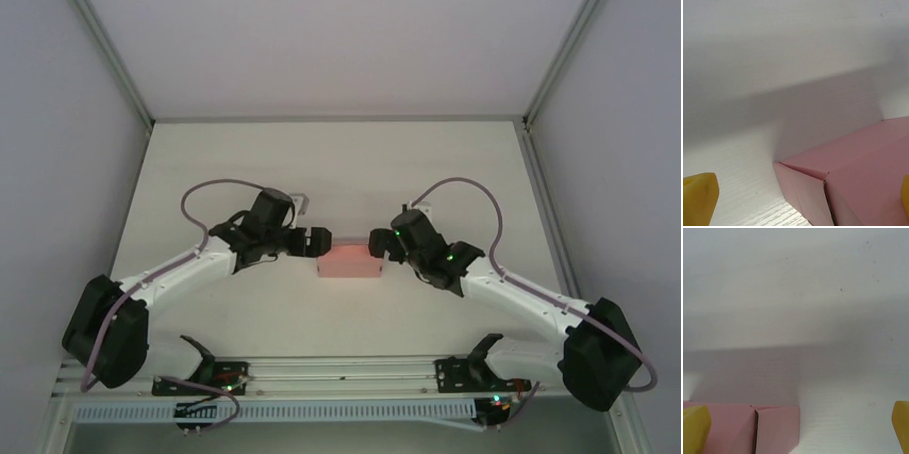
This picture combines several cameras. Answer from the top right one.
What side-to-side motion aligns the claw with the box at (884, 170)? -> Right 4.1 centimetres.
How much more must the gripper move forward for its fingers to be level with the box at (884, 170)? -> Approx. 1.5 centimetres.
